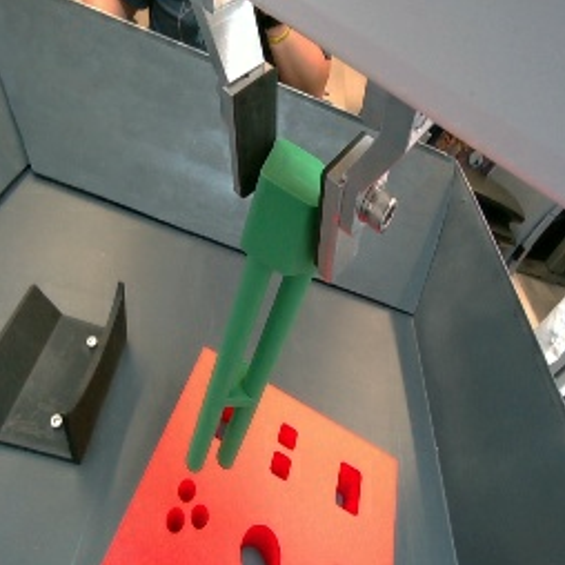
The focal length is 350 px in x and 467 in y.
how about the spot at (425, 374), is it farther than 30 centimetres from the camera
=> Yes
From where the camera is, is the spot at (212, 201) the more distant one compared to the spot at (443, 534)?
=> Yes
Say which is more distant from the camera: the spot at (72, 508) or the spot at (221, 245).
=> The spot at (221, 245)
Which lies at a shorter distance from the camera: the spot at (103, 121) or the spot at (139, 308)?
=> The spot at (139, 308)
